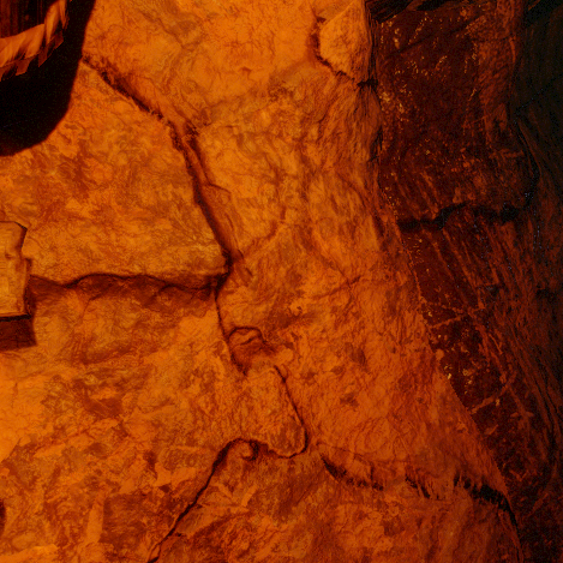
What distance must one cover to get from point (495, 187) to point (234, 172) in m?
1.76

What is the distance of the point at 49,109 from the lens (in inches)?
52.5

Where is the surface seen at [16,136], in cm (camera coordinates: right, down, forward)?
(-91, -49, 128)

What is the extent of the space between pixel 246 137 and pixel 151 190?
0.46 m

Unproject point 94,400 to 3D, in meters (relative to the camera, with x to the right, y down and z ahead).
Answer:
(-0.66, 0.42, 1.32)

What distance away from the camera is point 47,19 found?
2.88 ft

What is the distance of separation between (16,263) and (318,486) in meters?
1.46

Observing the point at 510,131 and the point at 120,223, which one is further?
the point at 510,131

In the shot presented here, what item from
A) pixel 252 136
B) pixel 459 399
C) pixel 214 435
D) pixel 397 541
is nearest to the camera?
pixel 214 435

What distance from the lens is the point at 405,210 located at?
2.20m

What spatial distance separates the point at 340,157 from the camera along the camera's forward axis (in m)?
1.93

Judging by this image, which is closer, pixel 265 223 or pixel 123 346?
pixel 123 346

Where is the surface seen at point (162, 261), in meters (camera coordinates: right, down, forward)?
(-0.46, -0.08, 1.46)

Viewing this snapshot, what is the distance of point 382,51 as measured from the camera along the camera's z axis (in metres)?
2.10

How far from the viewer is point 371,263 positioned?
195cm

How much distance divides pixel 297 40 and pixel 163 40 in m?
0.53

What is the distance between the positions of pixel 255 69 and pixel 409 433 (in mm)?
1818

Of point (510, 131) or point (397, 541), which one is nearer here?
point (397, 541)

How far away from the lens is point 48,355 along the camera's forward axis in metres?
1.29

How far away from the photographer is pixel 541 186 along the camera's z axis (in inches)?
112

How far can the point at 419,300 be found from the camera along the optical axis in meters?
2.12

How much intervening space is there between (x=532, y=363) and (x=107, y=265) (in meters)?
2.47

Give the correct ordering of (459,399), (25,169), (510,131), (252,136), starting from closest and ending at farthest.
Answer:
(25,169), (252,136), (459,399), (510,131)
